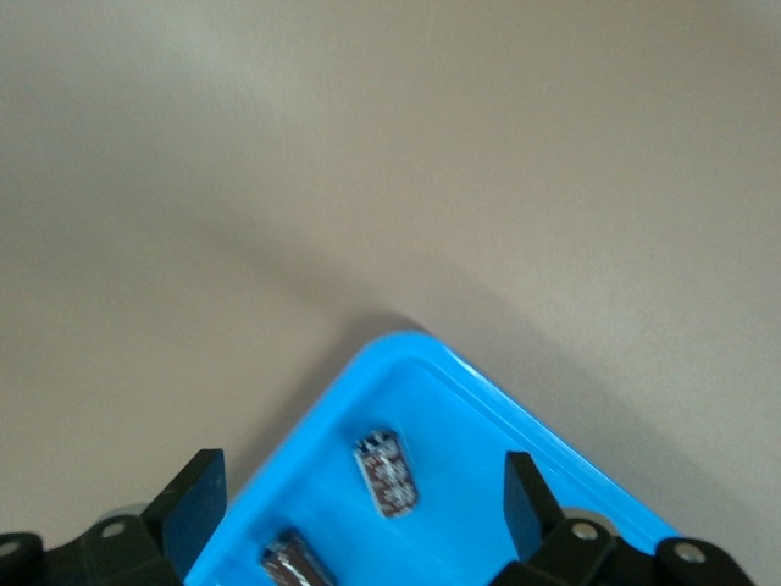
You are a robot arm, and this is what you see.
Prompt: By how much should the gripper move forward to bring its tips level with the dark electrolytic capacitor located at 381,458? Roughly is fine.
Response: 5 in.

